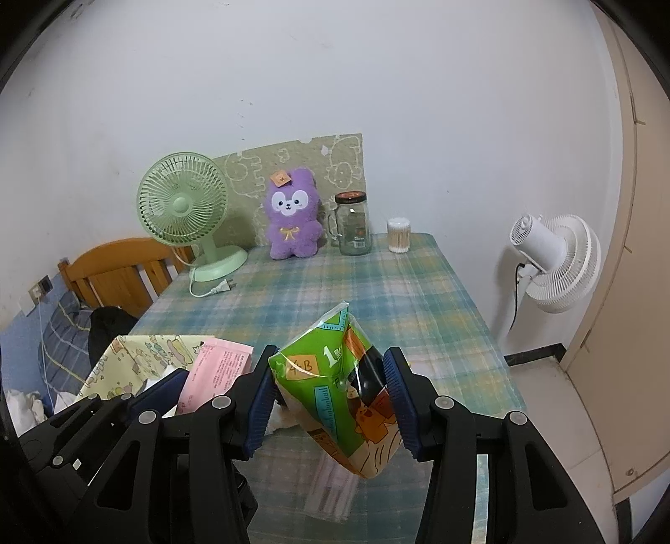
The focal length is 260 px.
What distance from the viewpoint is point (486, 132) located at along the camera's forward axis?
50.8cm

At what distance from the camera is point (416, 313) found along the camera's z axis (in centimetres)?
40.7

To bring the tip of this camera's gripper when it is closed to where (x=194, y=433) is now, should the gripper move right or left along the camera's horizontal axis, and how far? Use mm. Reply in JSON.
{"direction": "left", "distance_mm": 42}

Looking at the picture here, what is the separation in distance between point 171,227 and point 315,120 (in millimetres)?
420

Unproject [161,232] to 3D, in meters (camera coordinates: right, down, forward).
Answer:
(-0.382, -0.123, 0.471)

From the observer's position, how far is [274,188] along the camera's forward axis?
591 mm

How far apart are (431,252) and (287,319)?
37.1 cm

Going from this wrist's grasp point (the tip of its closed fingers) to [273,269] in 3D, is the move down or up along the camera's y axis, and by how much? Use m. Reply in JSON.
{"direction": "up", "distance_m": 0.079}

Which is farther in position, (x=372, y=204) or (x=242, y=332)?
(x=372, y=204)

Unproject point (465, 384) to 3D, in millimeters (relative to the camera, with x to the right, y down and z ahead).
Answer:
(166, 121, 279)

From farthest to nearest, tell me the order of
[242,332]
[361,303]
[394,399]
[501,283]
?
[501,283] → [361,303] → [242,332] → [394,399]

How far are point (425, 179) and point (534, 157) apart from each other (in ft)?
1.248

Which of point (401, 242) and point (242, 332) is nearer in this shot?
point (242, 332)

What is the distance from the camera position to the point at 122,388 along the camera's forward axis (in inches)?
10.25

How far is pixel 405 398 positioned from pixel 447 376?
0.842ft

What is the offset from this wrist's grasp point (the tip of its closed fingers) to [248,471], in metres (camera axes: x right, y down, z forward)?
(-0.092, 0.163, 0.088)

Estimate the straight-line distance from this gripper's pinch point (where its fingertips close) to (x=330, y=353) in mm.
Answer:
22

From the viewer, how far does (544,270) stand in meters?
0.519

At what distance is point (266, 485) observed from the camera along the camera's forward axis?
20.4cm

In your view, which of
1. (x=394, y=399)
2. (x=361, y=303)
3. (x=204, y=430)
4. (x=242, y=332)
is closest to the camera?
(x=204, y=430)

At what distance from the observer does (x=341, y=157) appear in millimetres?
590

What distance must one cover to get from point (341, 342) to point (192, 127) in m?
0.738

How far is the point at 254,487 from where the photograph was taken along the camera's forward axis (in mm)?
201

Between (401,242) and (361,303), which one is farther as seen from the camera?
(401,242)

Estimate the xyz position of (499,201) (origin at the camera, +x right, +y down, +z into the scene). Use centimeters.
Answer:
(48.7, -25.5, 61.2)

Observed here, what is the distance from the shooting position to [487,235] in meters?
0.673

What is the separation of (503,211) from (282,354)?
787mm
